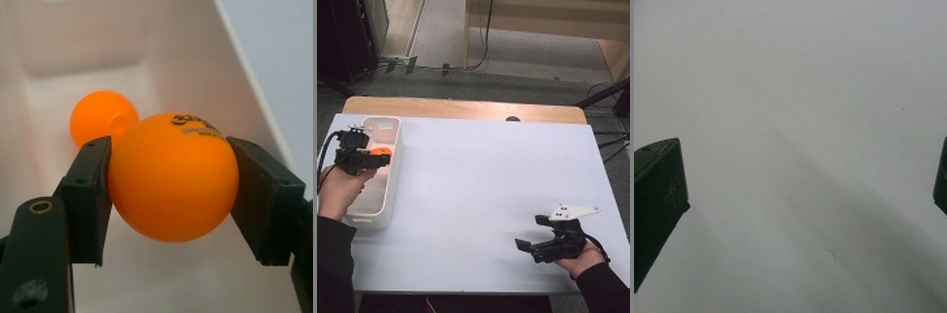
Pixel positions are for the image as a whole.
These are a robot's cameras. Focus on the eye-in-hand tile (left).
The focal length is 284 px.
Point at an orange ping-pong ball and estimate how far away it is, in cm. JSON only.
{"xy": [172, 176], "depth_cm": 7.8}
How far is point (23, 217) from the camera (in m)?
0.07
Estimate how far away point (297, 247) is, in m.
0.07
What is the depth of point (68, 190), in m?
0.07
